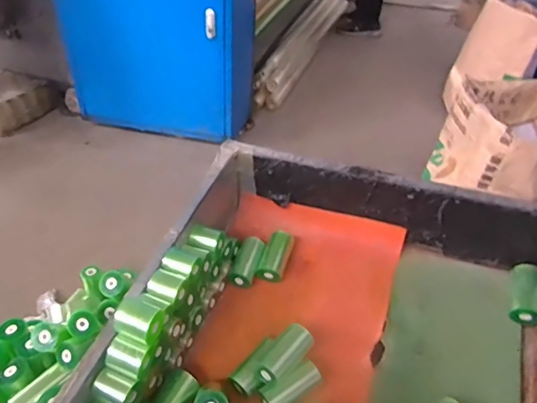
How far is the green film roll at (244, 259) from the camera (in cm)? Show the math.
Endpoints: (256, 237), (237, 286)
True size: about 12.9 cm
Size in the image = sqrt((256 - 237)^2 + (286 - 237)^2) = 53 px
Focal length: about 470 px
Depth = focal length * true size / size in the image = 470 * 12.9 / 53 = 114.4 cm
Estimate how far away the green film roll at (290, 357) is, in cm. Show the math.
Endpoints: (308, 330), (261, 379)
True size: about 13.3 cm
Size in the image = sqrt((308 - 261)^2 + (379 - 330)^2) = 68 px
Depth = focal length * true size / size in the image = 470 * 13.3 / 68 = 91.9 cm
